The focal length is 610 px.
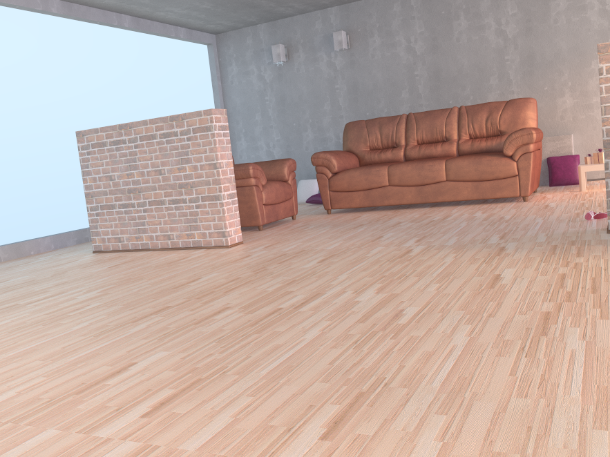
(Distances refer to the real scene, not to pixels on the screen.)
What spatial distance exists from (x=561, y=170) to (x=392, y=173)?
200 cm

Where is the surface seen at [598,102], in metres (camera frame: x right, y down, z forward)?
(3.17, -1.36, 6.70)

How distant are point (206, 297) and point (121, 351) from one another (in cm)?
80

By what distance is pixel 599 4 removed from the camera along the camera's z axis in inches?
258

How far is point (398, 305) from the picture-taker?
2.45 m

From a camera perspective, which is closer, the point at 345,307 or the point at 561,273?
the point at 345,307

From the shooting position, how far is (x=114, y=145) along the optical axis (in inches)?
197

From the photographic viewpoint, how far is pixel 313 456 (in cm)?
130

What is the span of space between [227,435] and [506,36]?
662 cm

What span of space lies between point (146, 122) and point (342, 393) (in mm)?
3698

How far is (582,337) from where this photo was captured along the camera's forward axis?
186cm

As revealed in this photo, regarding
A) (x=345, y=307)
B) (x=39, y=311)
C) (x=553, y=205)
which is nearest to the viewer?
(x=345, y=307)

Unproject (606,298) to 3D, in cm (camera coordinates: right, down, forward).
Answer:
(108, 25, 224)

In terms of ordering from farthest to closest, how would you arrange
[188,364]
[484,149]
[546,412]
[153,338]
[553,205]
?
[484,149]
[553,205]
[153,338]
[188,364]
[546,412]

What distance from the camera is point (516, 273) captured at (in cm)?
279

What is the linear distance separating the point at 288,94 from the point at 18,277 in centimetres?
485

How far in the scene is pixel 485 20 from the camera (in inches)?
277

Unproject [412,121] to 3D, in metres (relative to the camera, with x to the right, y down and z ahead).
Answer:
(1.15, -1.15, 6.60)

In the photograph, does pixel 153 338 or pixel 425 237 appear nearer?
pixel 153 338

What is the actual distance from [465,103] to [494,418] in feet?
20.9

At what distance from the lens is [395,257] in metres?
3.49

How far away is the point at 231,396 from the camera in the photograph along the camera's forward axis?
5.51 ft
